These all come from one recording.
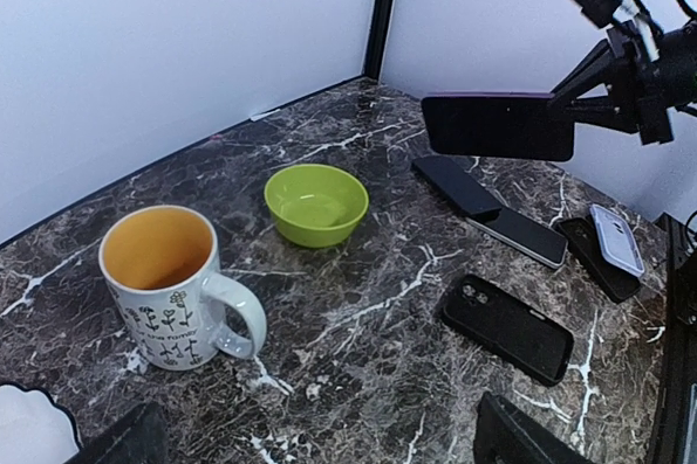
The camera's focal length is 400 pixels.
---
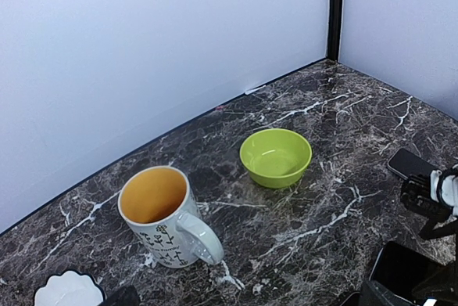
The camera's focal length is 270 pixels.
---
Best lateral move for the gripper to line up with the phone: right.
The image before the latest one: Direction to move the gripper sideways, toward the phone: right.
